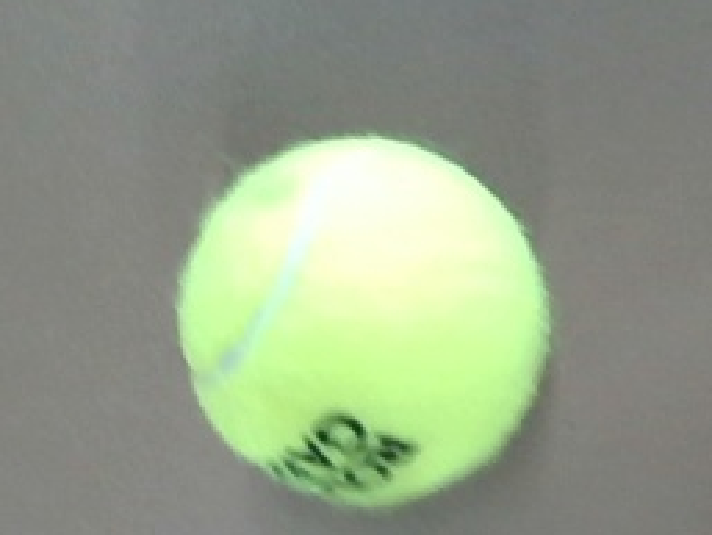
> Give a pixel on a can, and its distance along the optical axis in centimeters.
not in the image
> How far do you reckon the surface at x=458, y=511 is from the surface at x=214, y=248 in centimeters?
9.0 cm
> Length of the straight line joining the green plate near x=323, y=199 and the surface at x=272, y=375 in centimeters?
not in this picture
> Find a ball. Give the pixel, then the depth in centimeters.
x=364, y=322, 17.4 cm
